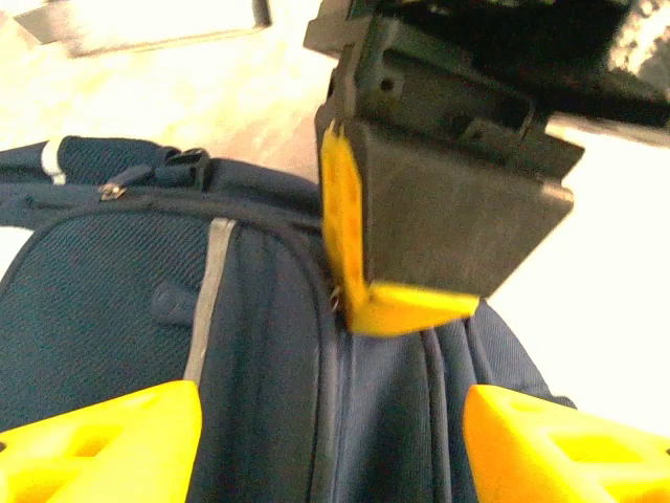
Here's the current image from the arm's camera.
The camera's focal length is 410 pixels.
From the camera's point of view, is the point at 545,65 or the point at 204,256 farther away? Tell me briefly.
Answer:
The point at 204,256 is the farther one.
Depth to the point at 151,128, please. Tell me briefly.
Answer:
I'd say 35.0 centimetres.
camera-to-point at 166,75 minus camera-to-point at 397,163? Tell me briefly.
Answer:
Roughly 28.7 centimetres.
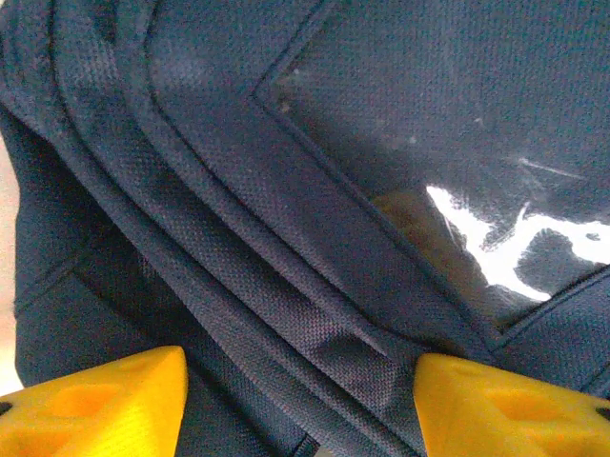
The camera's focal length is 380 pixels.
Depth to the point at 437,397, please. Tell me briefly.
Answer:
I'd say 8.1 centimetres.
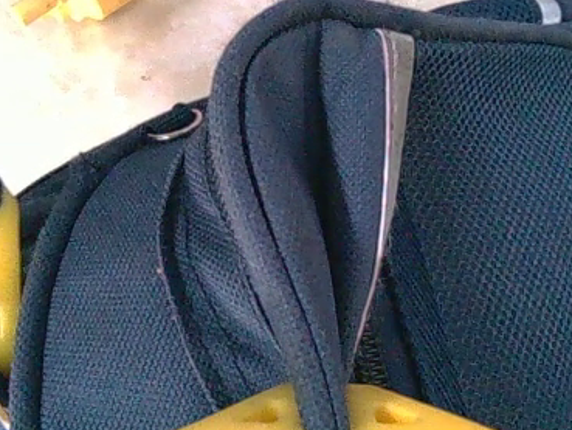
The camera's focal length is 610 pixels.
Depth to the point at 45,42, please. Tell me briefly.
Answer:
I'd say 34.3 centimetres.
